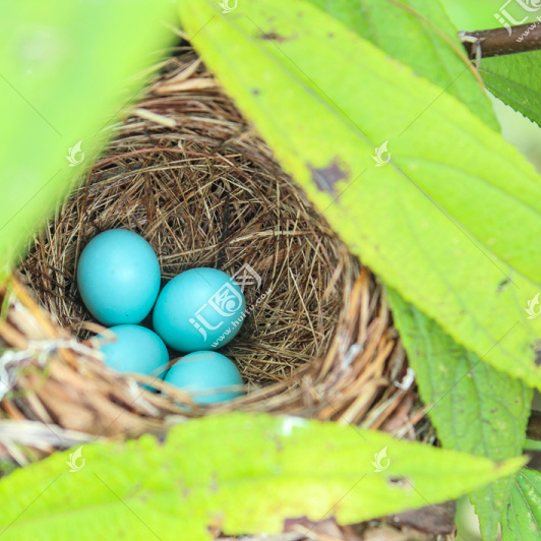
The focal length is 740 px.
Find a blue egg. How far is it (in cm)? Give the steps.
Position in the image: (118, 277)
Endpoints: (115, 229), (121, 323)
Span in the image = √((121 - 115)² + (323 - 229)²) = 94 px
True span ≈ 2.4 cm
Distance from the camera = focal length · true span / span in the image = 740 · 2.4 / 94 = 18.9 cm
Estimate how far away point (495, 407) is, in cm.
12.7
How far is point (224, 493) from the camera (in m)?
0.112
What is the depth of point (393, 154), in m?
0.117
